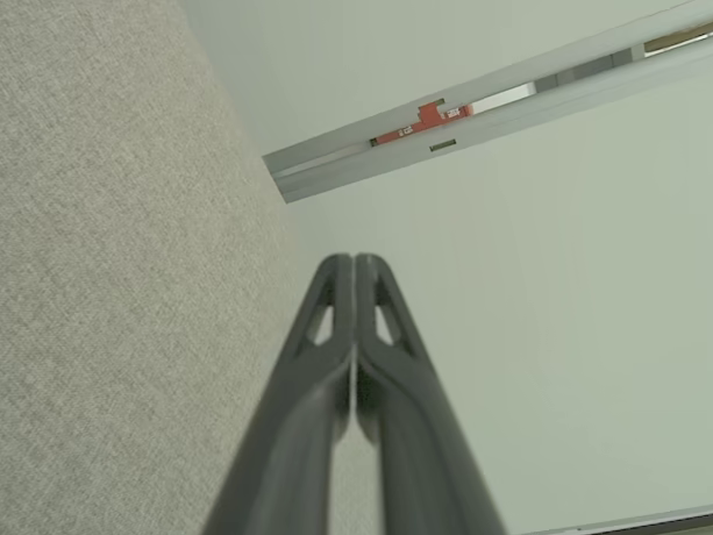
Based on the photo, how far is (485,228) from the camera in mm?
824

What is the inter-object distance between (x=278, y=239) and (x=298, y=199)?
40.3 cm

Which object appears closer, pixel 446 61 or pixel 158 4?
pixel 158 4

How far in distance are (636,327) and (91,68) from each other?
885 mm

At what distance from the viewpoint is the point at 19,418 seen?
182 mm

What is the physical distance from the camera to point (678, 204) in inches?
30.92

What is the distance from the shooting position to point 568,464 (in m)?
1.111

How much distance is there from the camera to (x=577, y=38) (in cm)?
67.8

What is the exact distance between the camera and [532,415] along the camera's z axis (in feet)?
3.409

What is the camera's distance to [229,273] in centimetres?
33.3

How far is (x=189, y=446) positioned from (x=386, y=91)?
1.890 feet

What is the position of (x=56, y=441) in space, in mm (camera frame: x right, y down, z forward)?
(-104, 60, 193)

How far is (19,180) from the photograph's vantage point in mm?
204

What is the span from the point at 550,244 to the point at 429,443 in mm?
817

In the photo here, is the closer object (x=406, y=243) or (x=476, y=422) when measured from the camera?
(x=406, y=243)

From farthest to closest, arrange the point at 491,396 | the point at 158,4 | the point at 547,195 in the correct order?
the point at 491,396, the point at 547,195, the point at 158,4

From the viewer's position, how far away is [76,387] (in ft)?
0.676

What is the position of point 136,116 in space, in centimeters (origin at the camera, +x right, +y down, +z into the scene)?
(-11.3, -7.8, 28.5)

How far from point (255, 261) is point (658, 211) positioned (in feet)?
2.130

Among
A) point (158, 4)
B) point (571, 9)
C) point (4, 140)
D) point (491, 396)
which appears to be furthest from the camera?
point (491, 396)

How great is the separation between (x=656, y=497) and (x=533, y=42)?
951 millimetres

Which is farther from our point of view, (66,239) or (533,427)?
(533,427)

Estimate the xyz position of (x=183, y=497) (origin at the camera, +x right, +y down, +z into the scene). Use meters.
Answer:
(-0.075, 0.099, 0.246)
